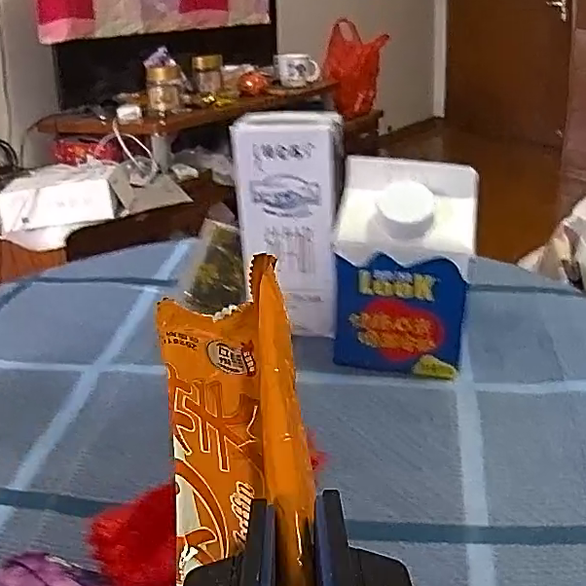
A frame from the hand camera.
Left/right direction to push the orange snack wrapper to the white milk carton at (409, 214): right.
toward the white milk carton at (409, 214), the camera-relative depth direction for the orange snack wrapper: farther
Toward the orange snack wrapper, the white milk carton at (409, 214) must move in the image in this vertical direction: down.
